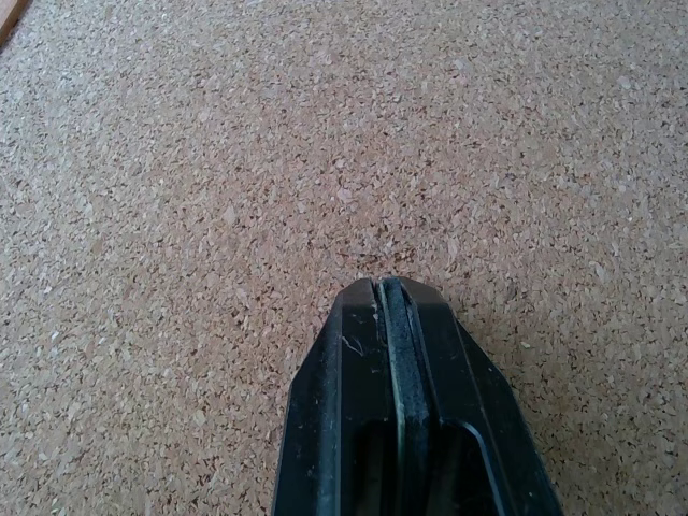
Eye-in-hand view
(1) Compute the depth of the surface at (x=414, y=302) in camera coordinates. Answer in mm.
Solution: 82 millimetres
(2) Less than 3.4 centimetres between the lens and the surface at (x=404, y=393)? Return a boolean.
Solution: false
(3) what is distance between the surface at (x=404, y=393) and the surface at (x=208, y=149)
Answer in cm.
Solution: 10.0 centimetres
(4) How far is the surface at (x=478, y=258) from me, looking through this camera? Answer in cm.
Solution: 10.7 centimetres
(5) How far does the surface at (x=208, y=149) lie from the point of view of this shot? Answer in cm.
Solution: 13.0 centimetres
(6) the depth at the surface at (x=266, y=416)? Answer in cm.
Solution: 9.9 centimetres
